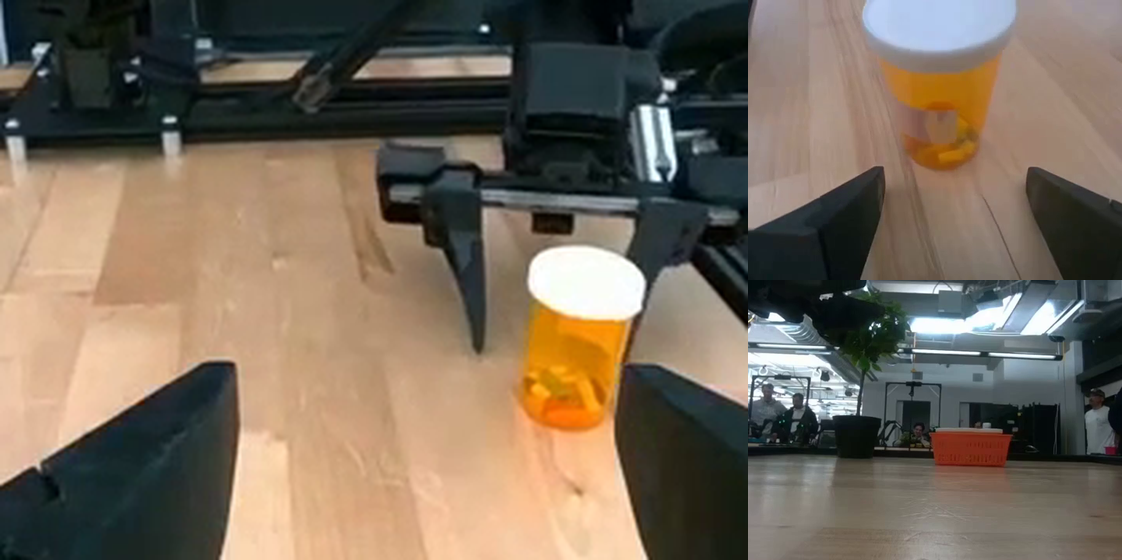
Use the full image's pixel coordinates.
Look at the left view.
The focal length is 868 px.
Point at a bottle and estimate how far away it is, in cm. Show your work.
Pixel: (580, 332)
Opposite edges: (575, 431), (588, 247)
Span in the image = √((588 − 575)² + (431 − 247)²) = 184 px
Actual span ≈ 7.8 cm
Depth = focal length × actual span ÷ span in the image = 868 × 7.8 ÷ 184 = 36.8 cm
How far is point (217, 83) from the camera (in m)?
0.653
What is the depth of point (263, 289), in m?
0.455
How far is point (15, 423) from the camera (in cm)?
36.4
